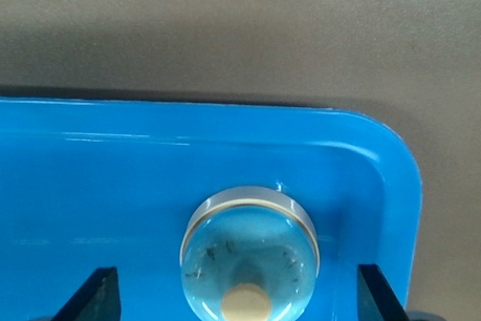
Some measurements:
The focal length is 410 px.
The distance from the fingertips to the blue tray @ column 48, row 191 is 0.100 meters.
